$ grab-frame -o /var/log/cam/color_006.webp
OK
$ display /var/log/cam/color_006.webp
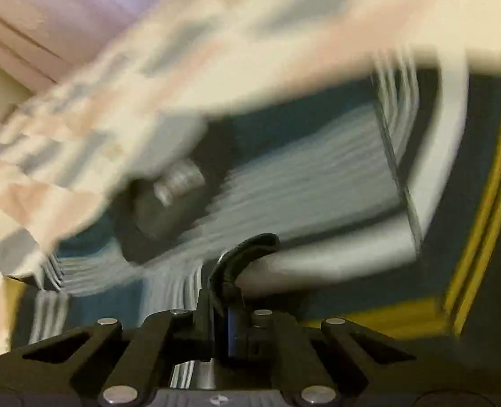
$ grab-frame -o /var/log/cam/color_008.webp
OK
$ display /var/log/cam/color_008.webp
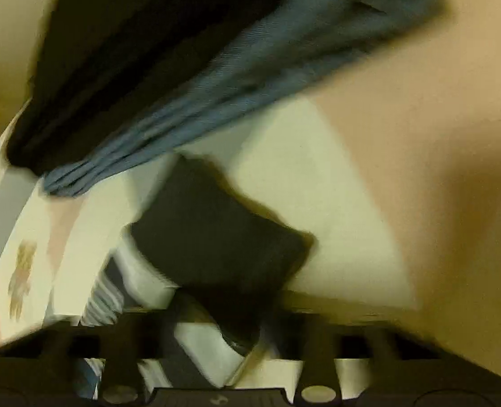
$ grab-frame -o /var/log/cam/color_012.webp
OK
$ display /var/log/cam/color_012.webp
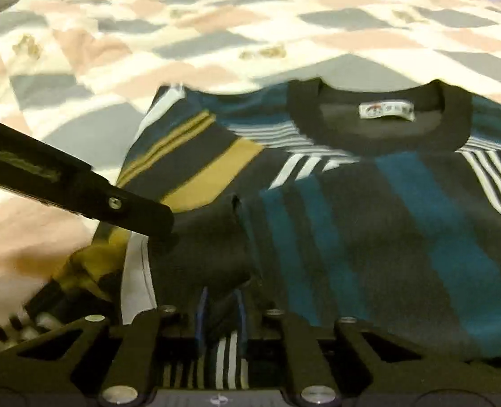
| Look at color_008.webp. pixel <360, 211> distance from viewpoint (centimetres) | 11.5 |
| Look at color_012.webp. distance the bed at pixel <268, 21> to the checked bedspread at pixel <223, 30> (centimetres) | 8.2 |
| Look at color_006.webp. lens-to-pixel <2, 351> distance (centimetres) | 42.4 |
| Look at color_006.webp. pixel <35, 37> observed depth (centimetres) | 132.3 |
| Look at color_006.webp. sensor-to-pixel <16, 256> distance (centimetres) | 57.1 |
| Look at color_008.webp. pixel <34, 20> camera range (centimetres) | 103.3 |
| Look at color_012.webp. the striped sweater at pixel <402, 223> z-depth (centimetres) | 16.6 |
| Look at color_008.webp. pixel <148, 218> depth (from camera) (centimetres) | 15.7 |
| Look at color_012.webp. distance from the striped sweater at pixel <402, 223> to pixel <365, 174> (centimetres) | 4.5 |
